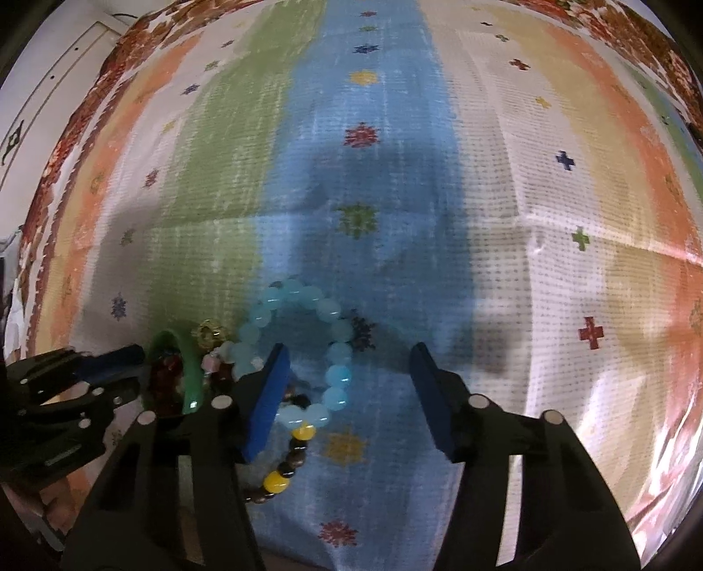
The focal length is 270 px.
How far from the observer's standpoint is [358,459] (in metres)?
0.11

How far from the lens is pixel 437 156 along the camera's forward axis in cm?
13.8

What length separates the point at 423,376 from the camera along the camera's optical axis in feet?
0.32

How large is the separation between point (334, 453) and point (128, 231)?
23.0 centimetres

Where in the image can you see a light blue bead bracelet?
(336,352)

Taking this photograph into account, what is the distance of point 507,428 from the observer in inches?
2.39

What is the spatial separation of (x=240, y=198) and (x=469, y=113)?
161mm

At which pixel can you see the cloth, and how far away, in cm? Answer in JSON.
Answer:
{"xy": [549, 220], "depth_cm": 12.2}

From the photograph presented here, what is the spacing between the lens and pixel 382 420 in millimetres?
117

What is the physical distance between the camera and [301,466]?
0.12 metres

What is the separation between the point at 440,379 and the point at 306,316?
0.07 metres

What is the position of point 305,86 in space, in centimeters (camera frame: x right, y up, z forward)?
(-3.6, 15.4, 16.7)

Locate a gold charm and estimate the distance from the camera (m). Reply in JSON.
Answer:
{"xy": [209, 334], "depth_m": 0.139}

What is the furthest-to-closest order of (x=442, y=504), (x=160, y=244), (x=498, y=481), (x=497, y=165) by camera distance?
(x=160, y=244) → (x=497, y=165) → (x=442, y=504) → (x=498, y=481)

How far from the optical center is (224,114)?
17.5 cm

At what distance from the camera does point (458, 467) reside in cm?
10.3

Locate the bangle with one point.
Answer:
[191,374]

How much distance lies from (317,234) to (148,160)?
0.20 meters

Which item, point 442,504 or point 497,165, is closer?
point 442,504

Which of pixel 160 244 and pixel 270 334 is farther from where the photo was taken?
pixel 160 244

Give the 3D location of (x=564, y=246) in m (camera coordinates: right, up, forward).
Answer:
(0.123, 0.022, 0.119)
